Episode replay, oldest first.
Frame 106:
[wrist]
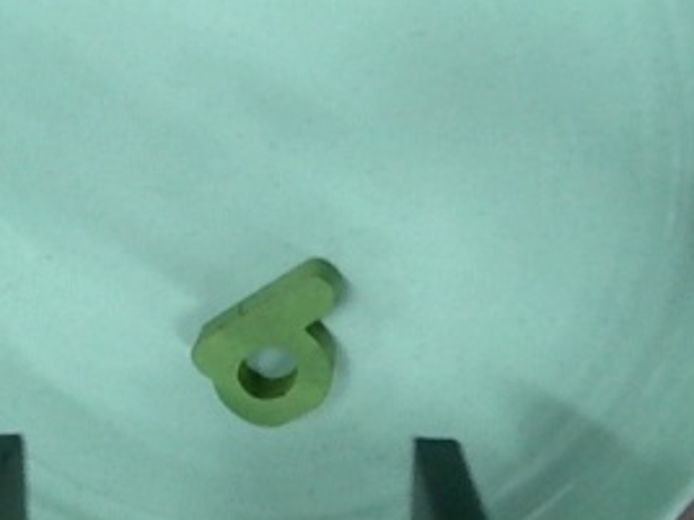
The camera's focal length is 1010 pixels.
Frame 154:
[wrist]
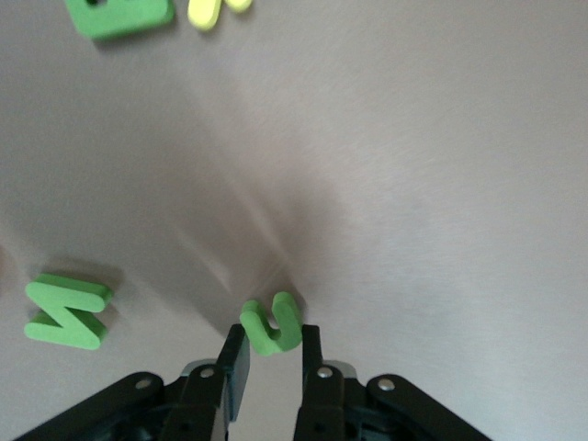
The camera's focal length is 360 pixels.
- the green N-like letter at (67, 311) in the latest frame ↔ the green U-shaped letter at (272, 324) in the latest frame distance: 3.4 inches
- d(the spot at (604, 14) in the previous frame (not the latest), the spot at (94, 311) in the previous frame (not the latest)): 4.5 inches
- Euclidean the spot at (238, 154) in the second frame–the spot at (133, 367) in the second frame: 4.6 inches
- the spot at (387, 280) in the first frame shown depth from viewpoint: 7.6 inches
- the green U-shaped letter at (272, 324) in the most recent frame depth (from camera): 6.4 inches
